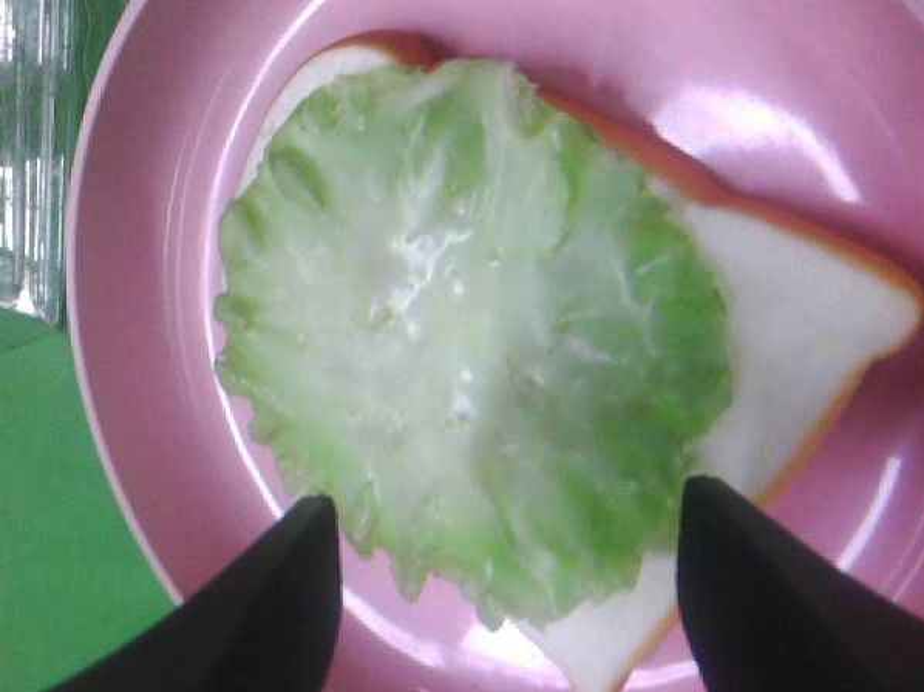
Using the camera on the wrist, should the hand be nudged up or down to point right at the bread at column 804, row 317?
I'd say up.

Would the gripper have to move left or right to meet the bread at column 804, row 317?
Confirmed: right.

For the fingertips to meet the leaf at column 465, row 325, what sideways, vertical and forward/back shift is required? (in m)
Looks like 0.005 m left, 0.021 m up and 0.044 m forward.

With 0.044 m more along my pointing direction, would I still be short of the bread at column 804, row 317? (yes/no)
no

